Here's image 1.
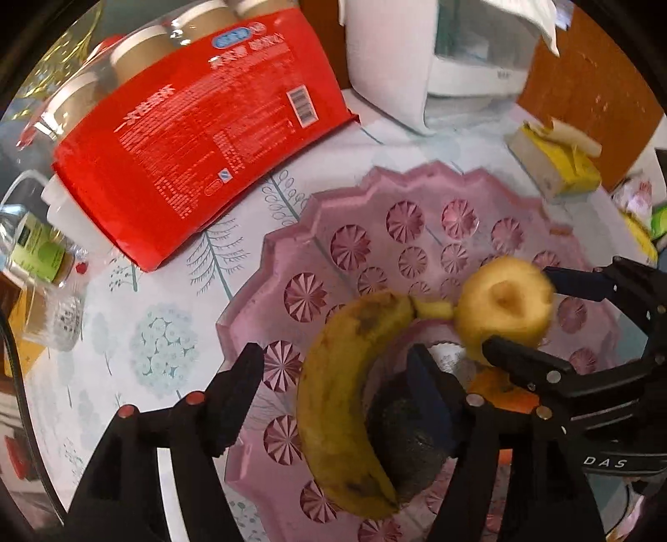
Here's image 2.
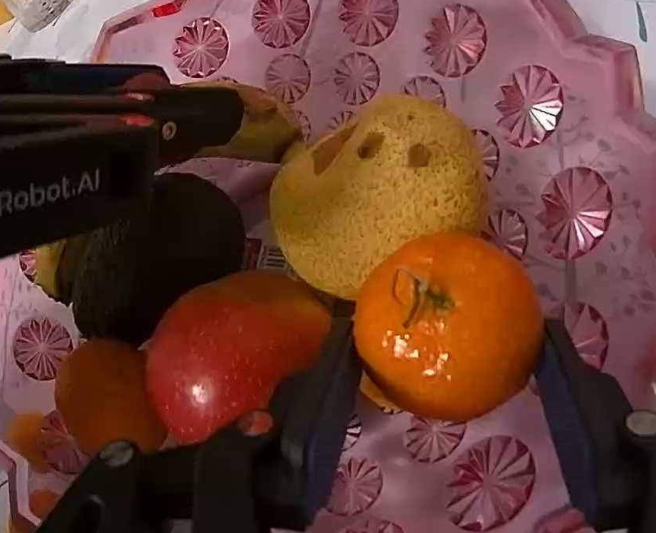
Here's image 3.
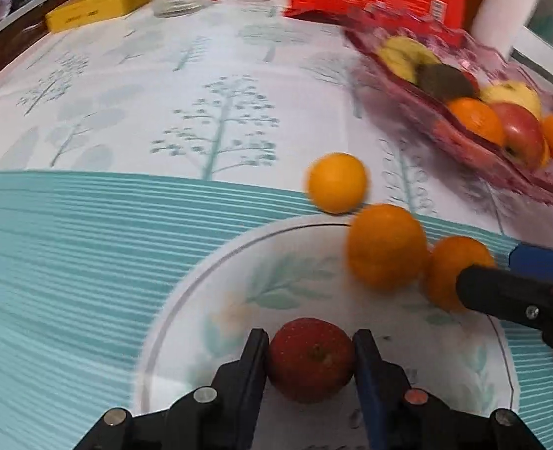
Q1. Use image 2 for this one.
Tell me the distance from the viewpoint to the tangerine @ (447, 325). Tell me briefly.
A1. About 9.9 cm.

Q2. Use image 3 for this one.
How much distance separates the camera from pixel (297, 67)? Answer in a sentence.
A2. It's about 26.6 cm away.

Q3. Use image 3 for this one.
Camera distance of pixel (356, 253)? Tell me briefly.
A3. Around 13.3 cm.

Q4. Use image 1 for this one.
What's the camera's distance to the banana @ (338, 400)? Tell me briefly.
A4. Estimated at 11.4 cm.

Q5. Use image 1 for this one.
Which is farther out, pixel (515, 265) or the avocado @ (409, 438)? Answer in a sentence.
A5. Pixel (515, 265) is the farther one.

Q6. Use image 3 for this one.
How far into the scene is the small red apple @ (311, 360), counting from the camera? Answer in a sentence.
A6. I'd estimate 9.5 cm.

